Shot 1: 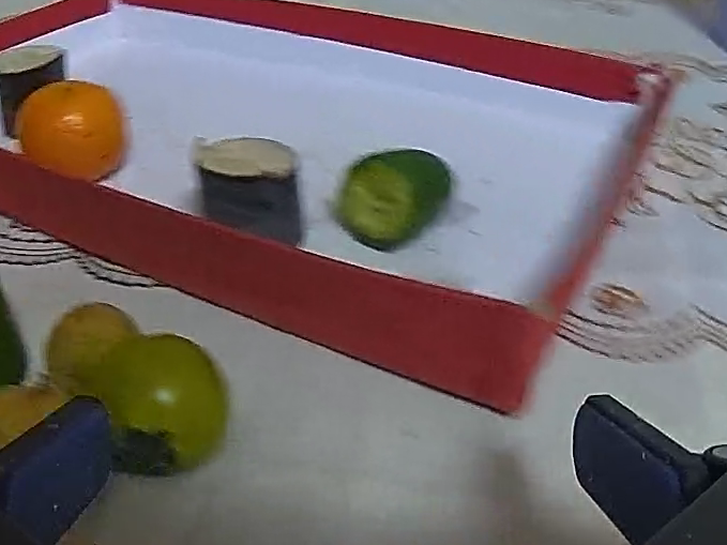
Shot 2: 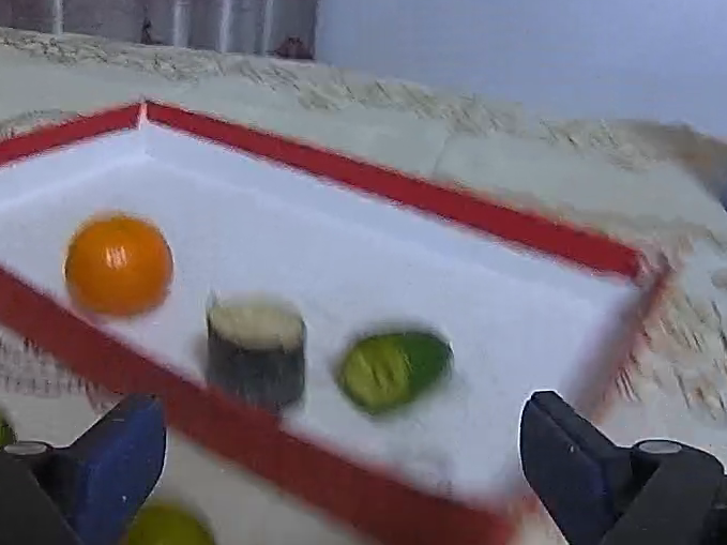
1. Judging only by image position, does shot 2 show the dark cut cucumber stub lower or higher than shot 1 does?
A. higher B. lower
B
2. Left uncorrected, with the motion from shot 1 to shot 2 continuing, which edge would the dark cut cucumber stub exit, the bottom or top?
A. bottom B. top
A
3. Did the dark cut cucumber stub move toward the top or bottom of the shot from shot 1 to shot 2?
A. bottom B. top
A
